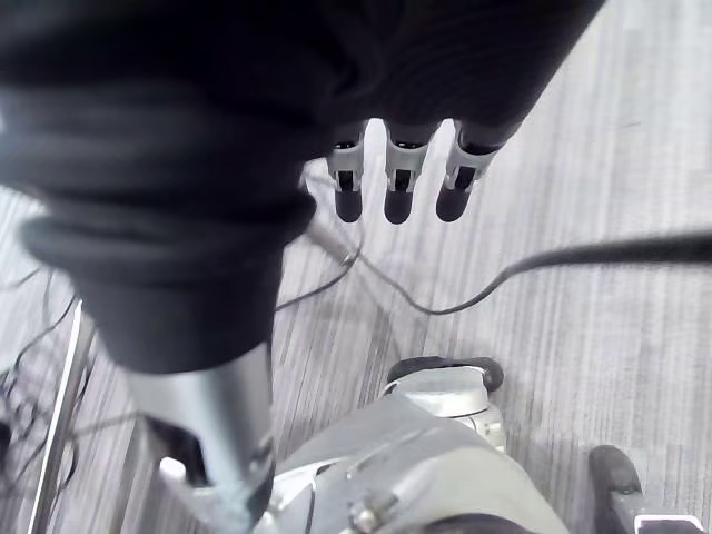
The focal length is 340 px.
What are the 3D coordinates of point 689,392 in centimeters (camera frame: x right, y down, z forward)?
(47.1, 15.4, 45.4)

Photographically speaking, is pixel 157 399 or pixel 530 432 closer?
pixel 157 399

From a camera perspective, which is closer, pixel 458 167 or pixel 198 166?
pixel 198 166

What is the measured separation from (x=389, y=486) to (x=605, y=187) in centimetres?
58.2

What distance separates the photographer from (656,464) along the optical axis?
0.448 m

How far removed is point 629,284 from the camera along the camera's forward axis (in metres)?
0.494

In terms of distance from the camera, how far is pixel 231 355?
0.066m

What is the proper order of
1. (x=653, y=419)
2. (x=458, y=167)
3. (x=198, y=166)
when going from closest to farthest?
(x=198, y=166), (x=458, y=167), (x=653, y=419)

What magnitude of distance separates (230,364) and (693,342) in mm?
649

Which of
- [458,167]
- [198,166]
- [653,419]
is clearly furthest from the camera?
[653,419]

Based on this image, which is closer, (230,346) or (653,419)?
(230,346)

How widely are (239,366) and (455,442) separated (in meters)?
0.163

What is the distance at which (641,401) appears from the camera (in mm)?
469

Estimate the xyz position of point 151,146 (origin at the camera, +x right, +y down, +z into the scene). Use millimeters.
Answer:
(-26, -18, 45)

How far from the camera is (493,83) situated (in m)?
0.068

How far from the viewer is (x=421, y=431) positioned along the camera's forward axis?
205 mm

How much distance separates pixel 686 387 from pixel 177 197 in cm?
65.9

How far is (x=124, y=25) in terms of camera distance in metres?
0.038

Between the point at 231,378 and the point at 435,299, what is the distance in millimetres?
511

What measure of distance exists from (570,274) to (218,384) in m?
0.579

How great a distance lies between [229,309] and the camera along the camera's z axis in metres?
0.061

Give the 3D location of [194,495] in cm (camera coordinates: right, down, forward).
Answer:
(-3.4, 4.8, 7.5)

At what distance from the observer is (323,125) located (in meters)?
0.057
